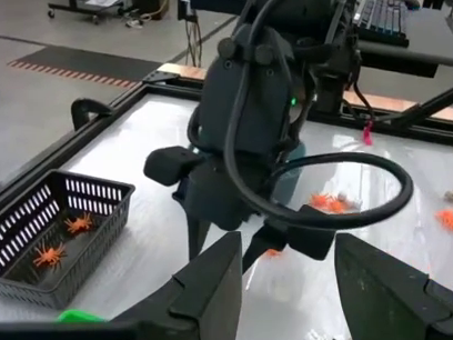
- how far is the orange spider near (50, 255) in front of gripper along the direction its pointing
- 242 millimeters
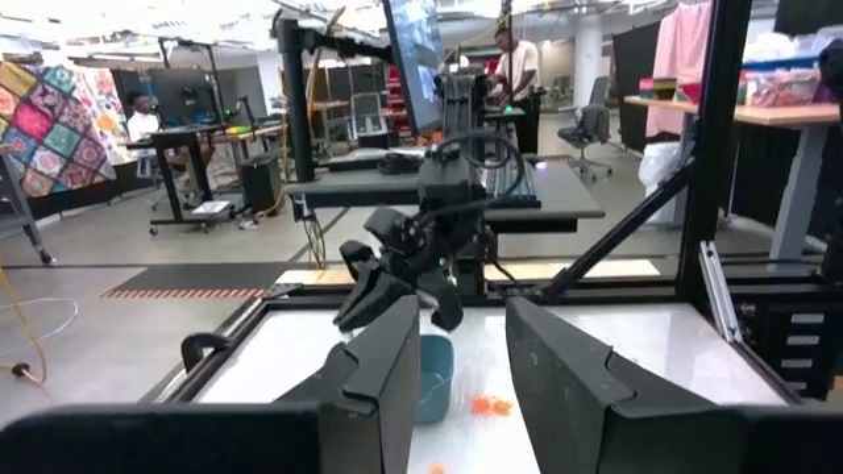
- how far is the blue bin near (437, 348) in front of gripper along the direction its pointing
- 366 millimeters
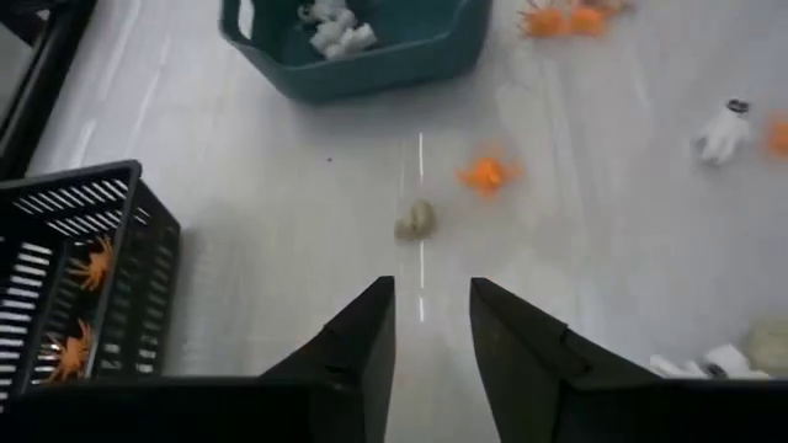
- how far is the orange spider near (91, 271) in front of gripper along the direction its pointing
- 116 millimeters
